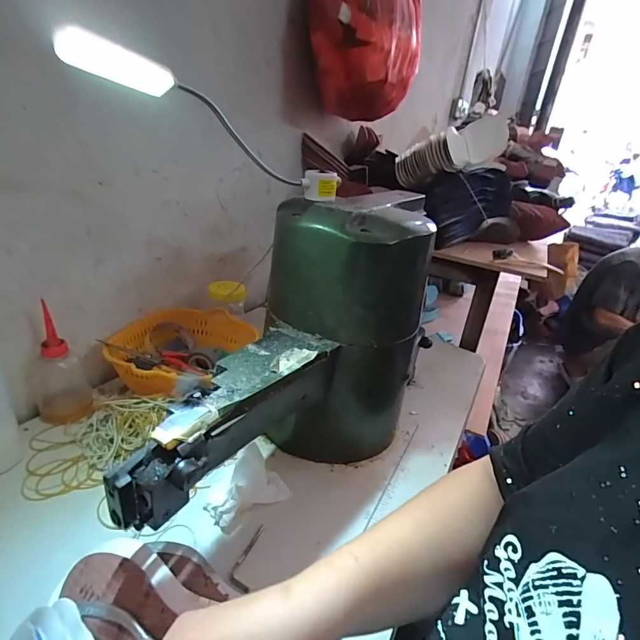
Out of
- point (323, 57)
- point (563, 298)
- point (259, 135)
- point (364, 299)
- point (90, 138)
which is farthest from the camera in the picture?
point (563, 298)

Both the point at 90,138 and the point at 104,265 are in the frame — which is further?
the point at 104,265

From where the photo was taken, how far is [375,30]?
0.692 m

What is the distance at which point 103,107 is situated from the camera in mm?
474

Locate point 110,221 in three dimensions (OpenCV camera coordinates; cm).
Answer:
(-31.1, -14.7, 57.2)

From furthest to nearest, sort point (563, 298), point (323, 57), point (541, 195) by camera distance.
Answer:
point (563, 298) → point (541, 195) → point (323, 57)

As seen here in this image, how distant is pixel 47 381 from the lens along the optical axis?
0.520 metres

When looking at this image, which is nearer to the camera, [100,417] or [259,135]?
[100,417]

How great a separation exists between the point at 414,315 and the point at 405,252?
84 mm

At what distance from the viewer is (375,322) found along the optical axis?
0.450 meters

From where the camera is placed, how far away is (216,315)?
0.711 metres

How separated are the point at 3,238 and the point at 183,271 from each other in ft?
0.958

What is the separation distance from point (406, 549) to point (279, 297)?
29.8 cm

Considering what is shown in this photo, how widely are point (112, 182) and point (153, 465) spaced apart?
0.432 m

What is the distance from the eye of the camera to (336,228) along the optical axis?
1.357ft

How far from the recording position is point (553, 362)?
7.372 feet

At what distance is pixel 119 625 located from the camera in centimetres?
29.2

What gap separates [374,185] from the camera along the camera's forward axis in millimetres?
1040

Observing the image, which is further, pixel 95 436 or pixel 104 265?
pixel 104 265

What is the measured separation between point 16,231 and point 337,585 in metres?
0.510

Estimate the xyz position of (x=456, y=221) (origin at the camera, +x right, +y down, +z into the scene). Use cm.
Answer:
(29.6, -21.3, 83.8)

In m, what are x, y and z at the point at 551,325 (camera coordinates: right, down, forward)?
(1.488, 0.035, 2.478)

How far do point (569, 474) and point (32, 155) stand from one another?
60.5cm
